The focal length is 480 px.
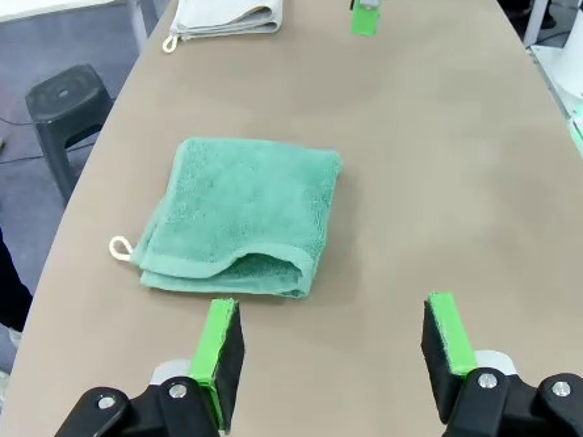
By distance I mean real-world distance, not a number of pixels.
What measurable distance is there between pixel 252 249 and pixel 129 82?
363 millimetres

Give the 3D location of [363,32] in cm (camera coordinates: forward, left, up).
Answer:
(40.2, -6.3, 16.7)

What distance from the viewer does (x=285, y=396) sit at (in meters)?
0.36

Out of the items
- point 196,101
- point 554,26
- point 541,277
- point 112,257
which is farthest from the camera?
point 554,26

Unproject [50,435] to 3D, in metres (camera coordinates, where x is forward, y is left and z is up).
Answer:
(0.339, 0.206, -0.184)

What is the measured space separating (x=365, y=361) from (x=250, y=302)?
0.11m

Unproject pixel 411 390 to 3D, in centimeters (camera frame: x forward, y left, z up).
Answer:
(35.5, -9.3, -13.8)

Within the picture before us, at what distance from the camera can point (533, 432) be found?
0.301 ft

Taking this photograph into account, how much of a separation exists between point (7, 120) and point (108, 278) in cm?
217.7

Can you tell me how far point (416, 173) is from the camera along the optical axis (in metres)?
0.50

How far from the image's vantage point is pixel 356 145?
1.733 feet

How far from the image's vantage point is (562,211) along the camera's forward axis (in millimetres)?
453

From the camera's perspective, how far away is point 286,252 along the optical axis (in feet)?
1.39

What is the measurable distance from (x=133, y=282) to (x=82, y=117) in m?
1.17

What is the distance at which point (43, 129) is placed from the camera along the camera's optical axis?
1.36m

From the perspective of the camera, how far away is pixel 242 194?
486 millimetres

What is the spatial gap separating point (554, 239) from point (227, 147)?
1.182 ft

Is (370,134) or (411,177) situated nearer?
(411,177)

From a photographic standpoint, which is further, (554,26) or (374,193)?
(554,26)

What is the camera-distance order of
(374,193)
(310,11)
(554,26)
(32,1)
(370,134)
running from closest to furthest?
(374,193) → (370,134) → (310,11) → (32,1) → (554,26)

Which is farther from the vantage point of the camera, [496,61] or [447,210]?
[496,61]

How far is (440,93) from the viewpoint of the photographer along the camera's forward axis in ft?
1.91

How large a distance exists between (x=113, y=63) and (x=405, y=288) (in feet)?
7.68
